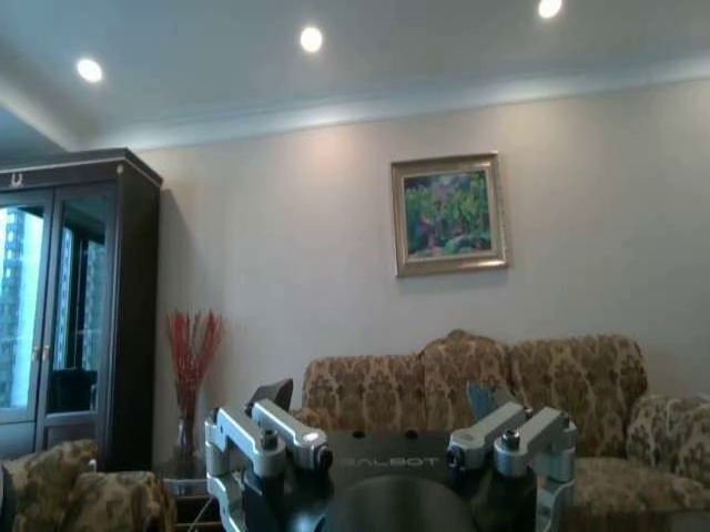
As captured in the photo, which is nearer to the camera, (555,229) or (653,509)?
(653,509)

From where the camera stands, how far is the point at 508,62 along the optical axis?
106.26 inches

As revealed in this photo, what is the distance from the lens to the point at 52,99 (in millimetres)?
2704

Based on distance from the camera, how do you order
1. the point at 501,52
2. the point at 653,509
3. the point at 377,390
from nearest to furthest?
1. the point at 653,509
2. the point at 377,390
3. the point at 501,52

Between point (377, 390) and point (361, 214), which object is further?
point (361, 214)

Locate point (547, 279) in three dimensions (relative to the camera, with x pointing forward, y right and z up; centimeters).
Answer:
(257.4, 135.7, -4.4)

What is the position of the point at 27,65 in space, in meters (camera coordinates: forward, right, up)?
(2.430, -2.251, 1.047)

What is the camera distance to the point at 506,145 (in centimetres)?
275.2

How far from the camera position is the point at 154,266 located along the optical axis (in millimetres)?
2722

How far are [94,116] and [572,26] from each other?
3.654 meters

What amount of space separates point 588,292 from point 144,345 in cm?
317.7

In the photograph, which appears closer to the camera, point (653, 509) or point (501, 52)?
point (653, 509)

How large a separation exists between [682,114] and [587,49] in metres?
0.816

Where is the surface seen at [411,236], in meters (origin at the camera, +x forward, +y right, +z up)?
(2.689, 0.391, 0.197)

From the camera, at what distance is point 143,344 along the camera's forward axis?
100.36 inches

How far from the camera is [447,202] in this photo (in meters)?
2.698

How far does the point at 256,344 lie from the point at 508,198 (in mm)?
2041

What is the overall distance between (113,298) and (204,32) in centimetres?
142.3

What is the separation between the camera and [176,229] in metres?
2.836

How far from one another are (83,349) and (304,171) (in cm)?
176.1

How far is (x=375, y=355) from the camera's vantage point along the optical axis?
2.582m

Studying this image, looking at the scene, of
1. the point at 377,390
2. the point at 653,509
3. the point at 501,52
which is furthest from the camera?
the point at 501,52

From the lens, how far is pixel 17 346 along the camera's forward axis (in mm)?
2340
